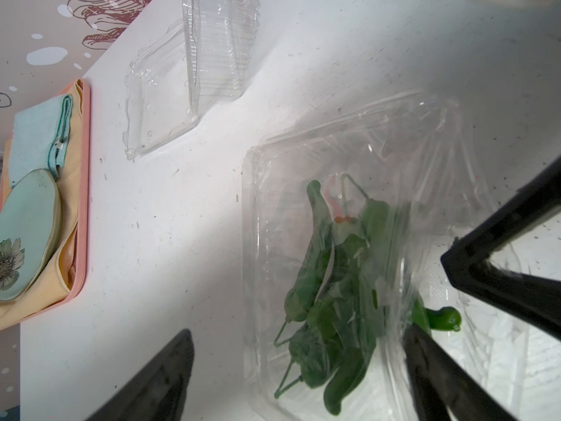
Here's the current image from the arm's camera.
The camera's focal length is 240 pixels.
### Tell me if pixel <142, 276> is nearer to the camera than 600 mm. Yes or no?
Yes.

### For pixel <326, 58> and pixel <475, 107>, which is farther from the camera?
Pixel <326, 58>.

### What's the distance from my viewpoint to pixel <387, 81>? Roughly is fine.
Roughly 212 mm.

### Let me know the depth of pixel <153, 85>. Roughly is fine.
Roughly 371 mm.

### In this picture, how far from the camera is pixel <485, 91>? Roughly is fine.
Roughly 177 mm.

